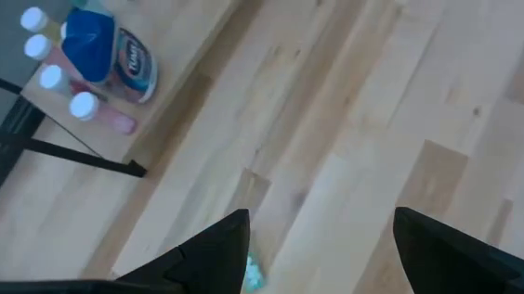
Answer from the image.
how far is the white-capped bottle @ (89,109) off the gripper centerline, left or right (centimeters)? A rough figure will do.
left by 21 centimeters
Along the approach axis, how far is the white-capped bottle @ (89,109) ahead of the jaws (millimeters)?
193 millimeters
